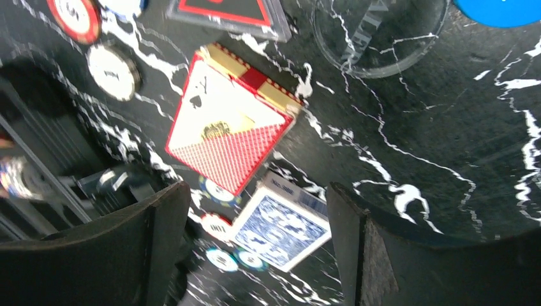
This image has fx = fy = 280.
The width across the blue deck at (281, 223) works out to 2.6 in.
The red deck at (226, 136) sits 7.0 in from the camera.
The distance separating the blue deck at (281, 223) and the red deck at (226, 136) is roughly 3.3 in.
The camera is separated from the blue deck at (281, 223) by 8.6 in.
